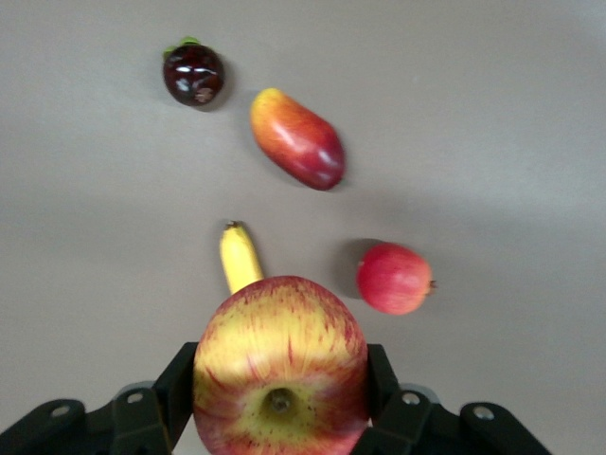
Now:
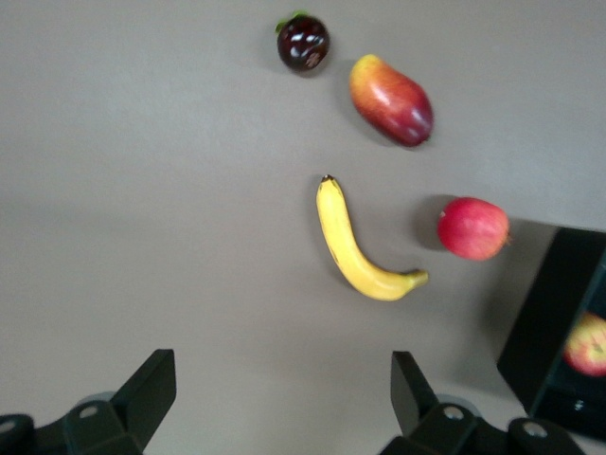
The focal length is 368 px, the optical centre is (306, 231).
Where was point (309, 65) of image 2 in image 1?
[200, 101]
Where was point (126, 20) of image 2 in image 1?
out of view
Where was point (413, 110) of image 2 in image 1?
[320, 152]
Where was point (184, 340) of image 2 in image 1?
hidden
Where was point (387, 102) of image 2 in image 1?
[290, 144]
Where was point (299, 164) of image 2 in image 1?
[202, 208]
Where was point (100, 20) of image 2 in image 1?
out of view
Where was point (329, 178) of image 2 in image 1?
[233, 225]
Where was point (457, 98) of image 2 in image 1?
[375, 133]
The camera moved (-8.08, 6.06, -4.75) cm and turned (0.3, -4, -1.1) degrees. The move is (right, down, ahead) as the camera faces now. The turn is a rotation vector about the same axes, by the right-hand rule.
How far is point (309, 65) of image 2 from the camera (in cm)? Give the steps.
Match in image 1: (200, 101)
Lens distortion: small
Corrected for the turn = (200, 101) rotated by (-0.3, 4, 1.1) degrees = (230, 104)
Shift in x = 230 − 309 = -79 px
Pixels from centre = 230 − 306 = -76 px
Depth = (focal length × move right − pixels from centre × move ahead) ÷ shift = (368 × (-8.08) − (-76) × (-4.75)) ÷ (-79) = (-2973.44 − 361) ÷ (-79) = -3334.44 ÷ (-79) = 42.2 cm
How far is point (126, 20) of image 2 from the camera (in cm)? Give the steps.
Match in image 1: out of view, so can't triangulate
Depth ≈ 45.2 cm
